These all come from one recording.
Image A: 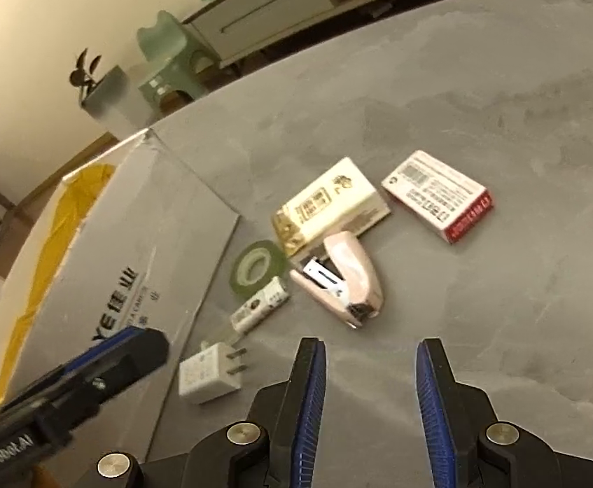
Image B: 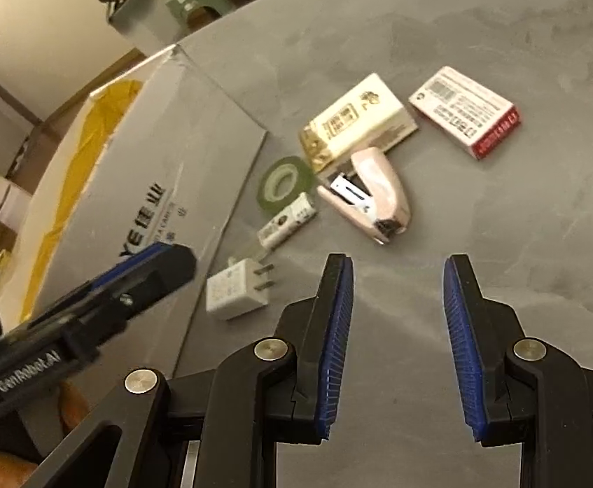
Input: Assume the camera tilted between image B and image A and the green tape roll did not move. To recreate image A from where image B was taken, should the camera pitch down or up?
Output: up
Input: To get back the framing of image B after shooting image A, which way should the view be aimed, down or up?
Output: down
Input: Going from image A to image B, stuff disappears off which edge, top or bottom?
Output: top
